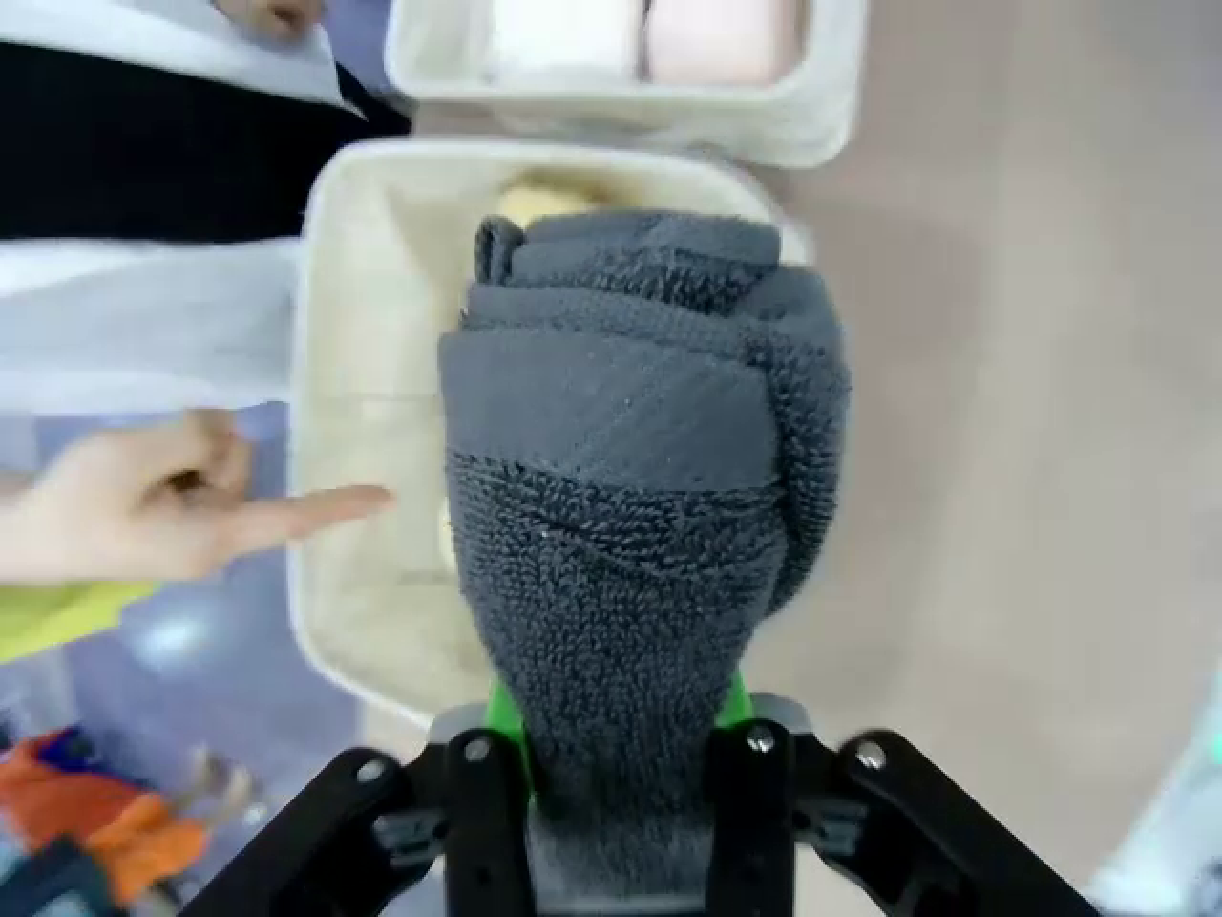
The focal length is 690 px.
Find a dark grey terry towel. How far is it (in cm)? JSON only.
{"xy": [646, 377], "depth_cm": 10.0}
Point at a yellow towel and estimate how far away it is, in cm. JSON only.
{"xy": [41, 619], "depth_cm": 115.3}
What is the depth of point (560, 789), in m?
0.121
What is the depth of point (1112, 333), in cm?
30.2
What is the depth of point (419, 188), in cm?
32.9
